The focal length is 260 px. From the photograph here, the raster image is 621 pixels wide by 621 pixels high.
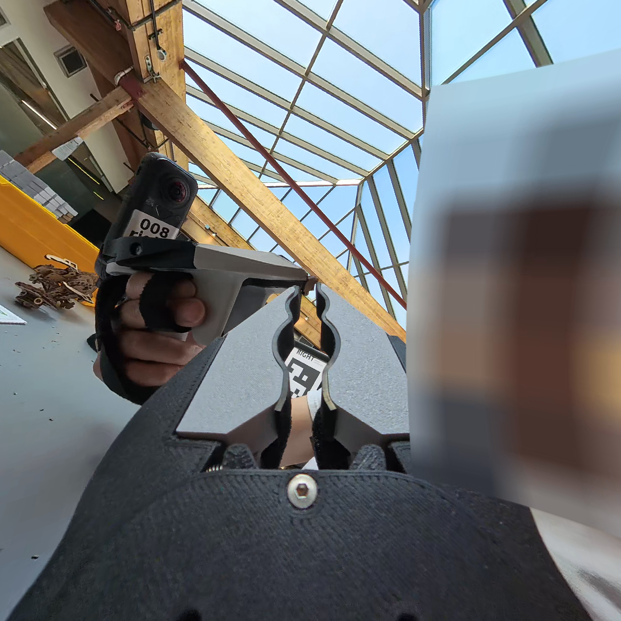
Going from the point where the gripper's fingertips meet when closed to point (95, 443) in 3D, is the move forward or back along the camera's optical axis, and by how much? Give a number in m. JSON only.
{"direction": "forward", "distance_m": 0.046}

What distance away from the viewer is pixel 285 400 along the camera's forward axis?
0.240 ft

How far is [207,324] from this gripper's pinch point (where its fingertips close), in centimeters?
6.5

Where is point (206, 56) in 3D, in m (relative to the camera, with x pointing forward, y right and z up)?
(4.349, -1.741, 4.240)

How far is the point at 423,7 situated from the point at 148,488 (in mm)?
5280

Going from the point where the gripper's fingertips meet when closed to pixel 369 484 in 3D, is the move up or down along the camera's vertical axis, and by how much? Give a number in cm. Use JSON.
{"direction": "down", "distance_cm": 4.8}

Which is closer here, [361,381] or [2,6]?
[361,381]

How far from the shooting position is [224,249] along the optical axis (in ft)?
0.48

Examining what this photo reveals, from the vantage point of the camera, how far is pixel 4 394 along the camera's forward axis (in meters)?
0.18

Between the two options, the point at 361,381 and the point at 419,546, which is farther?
the point at 361,381

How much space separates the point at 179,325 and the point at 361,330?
0.369ft

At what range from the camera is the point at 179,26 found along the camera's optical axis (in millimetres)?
3705

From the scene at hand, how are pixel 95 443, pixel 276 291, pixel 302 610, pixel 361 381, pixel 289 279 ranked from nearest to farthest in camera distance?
pixel 302 610 < pixel 361 381 < pixel 289 279 < pixel 276 291 < pixel 95 443

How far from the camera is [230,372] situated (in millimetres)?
81

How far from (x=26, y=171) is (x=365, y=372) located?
3.75 m

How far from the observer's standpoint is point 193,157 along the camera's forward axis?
429.9 cm

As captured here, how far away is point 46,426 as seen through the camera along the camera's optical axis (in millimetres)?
180

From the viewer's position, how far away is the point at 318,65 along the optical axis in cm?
420.4

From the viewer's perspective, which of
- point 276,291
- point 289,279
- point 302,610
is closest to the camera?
point 302,610

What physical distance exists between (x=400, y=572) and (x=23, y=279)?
1.994 ft

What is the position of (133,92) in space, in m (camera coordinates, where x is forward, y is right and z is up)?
(3.916, -2.657, 3.279)

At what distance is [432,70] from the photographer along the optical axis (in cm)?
388.6

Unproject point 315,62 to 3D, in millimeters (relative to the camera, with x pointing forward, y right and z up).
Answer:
(4161, 85, 3959)

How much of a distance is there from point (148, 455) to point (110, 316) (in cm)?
15.1

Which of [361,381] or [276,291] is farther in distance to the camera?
[276,291]

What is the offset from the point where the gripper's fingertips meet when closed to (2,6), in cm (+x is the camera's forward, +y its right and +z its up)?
(306.1, -380.4, 373.0)

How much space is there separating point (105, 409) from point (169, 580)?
27.7 cm
